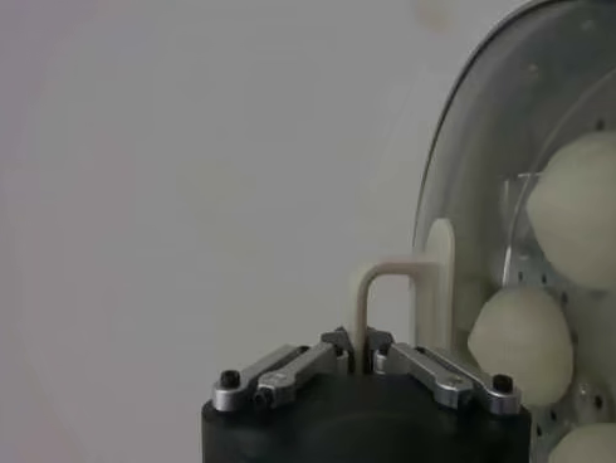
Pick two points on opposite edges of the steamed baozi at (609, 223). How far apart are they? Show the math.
Physical size ~ 7.7 cm
Opposite edges: (609, 131), (609, 290)
Apparent size = 290 - 131 = 159 px
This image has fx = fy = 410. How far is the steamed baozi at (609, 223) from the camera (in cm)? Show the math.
Depth = focal length * physical size / apparent size = 410 * 7.7 / 159 = 19.9 cm
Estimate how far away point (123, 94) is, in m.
0.47
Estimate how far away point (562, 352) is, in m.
0.25
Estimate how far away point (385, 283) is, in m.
0.52
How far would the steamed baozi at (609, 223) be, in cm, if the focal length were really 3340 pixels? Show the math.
Depth = focal length * physical size / apparent size = 3340 * 7.7 / 159 = 161.7 cm
